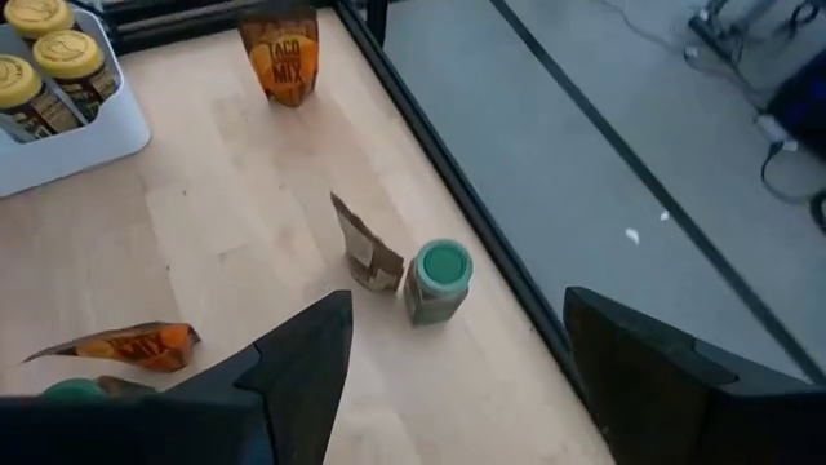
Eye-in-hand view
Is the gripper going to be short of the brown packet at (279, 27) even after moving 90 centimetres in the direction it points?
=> Nope
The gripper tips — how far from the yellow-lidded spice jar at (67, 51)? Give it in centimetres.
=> Roughly 44.5 centimetres
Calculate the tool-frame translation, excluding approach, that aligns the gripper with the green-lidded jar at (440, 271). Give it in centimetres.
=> 0.9 centimetres to the right, then 8.6 centimetres down
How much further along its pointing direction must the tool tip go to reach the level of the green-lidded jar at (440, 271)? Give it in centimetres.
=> Roughly 19.6 centimetres
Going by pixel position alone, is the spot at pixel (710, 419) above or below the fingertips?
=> Below
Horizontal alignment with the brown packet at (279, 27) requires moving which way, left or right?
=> Left
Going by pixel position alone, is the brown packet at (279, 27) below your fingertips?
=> Nope
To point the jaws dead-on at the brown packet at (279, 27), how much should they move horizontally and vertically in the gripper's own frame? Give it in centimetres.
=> 14.9 centimetres to the left, then 10.3 centimetres up
